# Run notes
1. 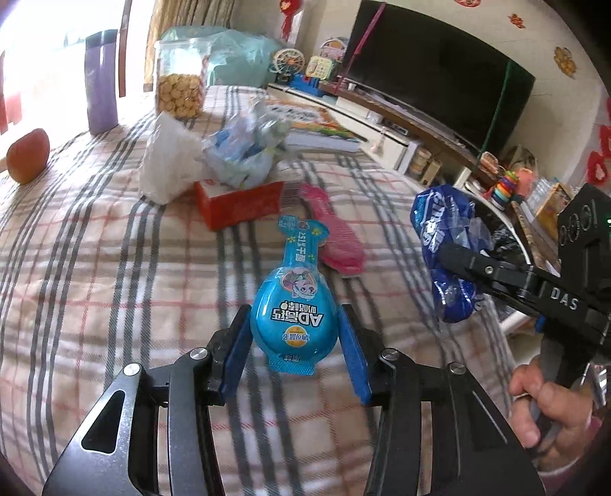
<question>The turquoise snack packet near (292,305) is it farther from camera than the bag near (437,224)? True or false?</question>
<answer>false</answer>
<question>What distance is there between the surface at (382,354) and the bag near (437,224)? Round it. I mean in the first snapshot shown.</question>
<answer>11 centimeters</answer>
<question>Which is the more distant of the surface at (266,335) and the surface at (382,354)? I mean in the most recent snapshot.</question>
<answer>the surface at (266,335)</answer>
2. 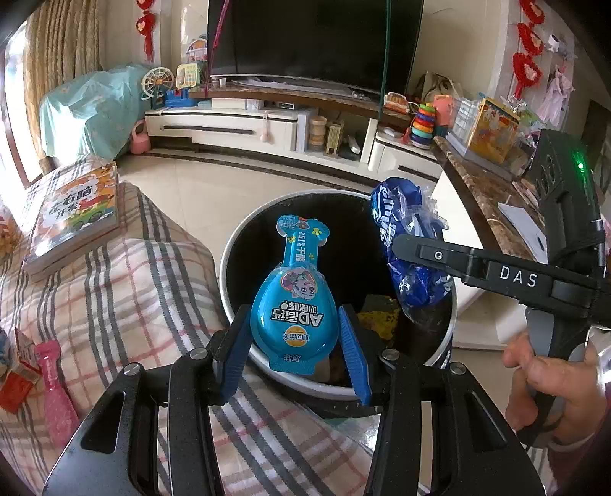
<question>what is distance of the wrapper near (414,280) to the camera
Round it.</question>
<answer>14 centimeters</answer>
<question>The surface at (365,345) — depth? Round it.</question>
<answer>8 centimeters</answer>
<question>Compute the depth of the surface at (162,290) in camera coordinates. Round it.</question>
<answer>16 centimeters</answer>
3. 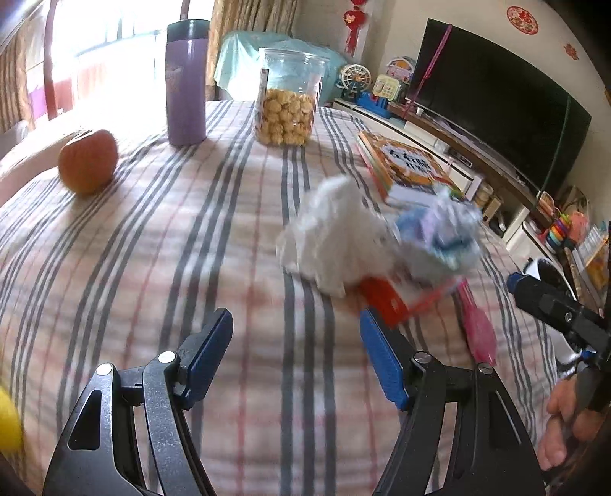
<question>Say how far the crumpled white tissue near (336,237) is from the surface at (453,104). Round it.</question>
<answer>161 centimeters</answer>
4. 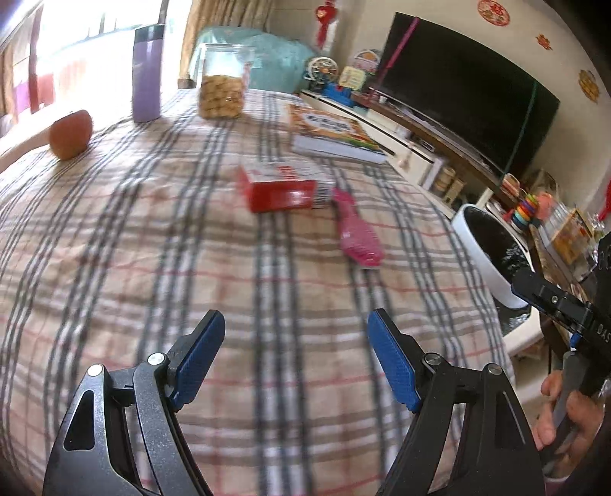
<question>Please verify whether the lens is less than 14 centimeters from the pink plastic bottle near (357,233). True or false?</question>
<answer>false</answer>
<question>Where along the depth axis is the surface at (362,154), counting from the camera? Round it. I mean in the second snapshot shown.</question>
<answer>117 centimeters</answer>
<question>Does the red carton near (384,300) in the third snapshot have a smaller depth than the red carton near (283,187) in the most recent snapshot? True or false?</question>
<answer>true</answer>
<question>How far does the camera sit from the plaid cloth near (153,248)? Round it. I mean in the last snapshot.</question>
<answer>17 centimeters</answer>
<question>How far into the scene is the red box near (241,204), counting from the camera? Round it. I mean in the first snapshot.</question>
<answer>18 centimeters</answer>
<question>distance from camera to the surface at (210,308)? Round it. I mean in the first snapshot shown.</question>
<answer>14 centimeters</answer>
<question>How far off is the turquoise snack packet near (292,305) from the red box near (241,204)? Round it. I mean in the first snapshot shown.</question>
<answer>10 centimeters</answer>
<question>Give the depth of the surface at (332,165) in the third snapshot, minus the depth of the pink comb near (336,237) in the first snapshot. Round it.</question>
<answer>12 centimeters</answer>
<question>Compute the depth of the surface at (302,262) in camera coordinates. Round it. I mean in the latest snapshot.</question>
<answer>19 centimeters</answer>
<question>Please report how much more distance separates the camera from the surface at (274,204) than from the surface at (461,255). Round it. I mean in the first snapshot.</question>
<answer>7 centimeters</answer>
